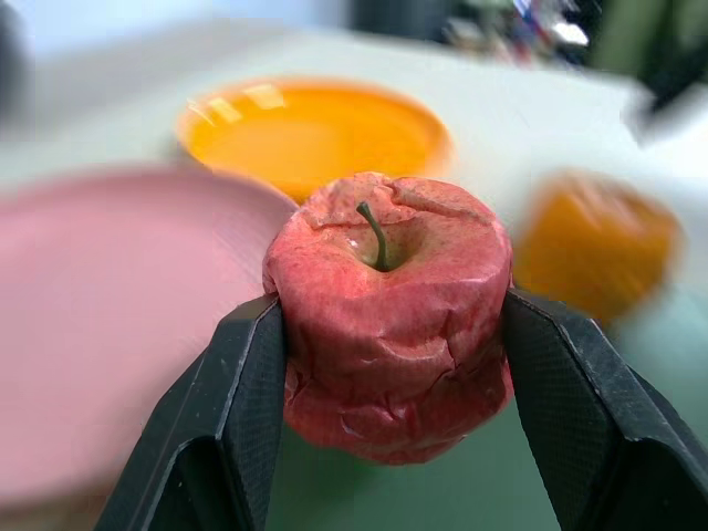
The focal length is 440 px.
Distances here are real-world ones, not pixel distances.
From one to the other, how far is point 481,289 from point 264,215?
7.07 inches

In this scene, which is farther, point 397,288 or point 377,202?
point 377,202

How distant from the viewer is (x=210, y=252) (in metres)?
0.238

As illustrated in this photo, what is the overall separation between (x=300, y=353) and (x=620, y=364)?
59 mm

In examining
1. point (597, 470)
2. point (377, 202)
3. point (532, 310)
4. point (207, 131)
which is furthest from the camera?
point (207, 131)

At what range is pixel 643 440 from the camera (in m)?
0.058

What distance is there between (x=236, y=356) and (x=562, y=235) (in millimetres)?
157

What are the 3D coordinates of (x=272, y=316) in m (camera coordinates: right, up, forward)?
(-0.016, -0.010, 0.088)

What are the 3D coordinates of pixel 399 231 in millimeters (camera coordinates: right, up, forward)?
(12, 9, 114)

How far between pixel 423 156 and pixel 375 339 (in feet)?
0.887

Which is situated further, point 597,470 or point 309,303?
point 309,303

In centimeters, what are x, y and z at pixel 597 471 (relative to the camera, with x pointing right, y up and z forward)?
(3.5, -3.0, 6.2)

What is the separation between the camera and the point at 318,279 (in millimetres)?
93

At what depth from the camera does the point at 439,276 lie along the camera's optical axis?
8.9 cm

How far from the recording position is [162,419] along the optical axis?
0.064 metres

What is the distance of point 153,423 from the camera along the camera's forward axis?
0.209 feet

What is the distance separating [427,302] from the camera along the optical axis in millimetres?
86

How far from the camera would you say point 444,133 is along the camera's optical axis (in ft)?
1.105

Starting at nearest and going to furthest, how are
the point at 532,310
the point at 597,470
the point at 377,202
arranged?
1. the point at 597,470
2. the point at 532,310
3. the point at 377,202

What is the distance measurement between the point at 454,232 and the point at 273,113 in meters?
0.327

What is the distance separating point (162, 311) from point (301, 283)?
138mm

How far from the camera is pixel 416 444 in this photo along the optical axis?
0.308ft

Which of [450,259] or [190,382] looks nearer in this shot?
[190,382]
